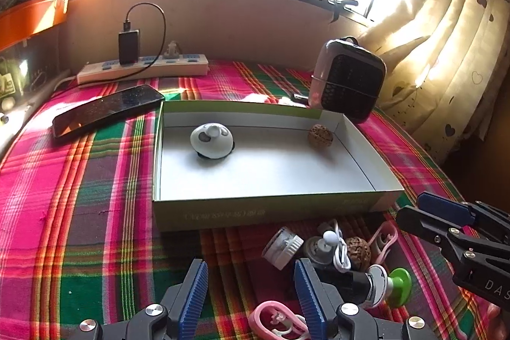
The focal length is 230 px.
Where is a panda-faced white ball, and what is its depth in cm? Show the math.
Location: (212, 140)
Edge pixels: (207, 123), (216, 160)
Apparent size = √((216 − 207)² + (160 − 123)²) = 38 px
Real size ≈ 3.8 cm
Depth = focal length × real size / apparent size = 230 × 3.8 / 38 = 23.0 cm
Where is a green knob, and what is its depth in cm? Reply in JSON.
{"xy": [400, 287], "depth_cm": 14.4}
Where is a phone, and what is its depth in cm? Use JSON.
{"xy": [107, 109], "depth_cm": 24.1}
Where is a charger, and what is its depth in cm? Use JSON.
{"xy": [129, 47], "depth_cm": 30.4}
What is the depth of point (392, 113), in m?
0.658
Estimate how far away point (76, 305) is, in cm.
11.5
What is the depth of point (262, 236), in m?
0.182
